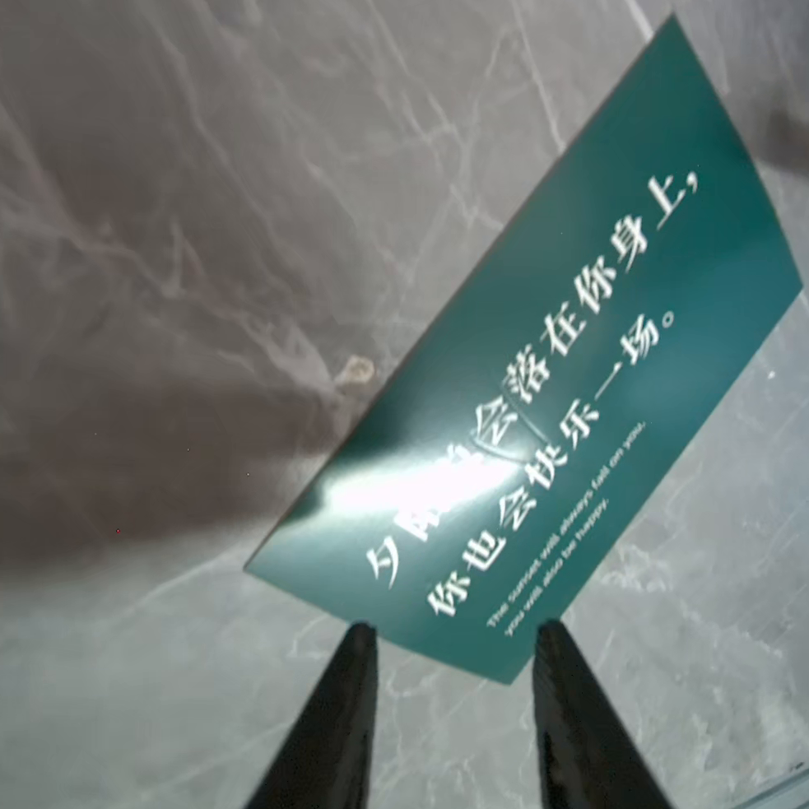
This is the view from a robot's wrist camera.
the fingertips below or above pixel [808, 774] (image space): Above
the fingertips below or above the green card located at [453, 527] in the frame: Below
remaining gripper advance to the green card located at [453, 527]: 3.9 cm
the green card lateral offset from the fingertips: Left: 0.2 cm
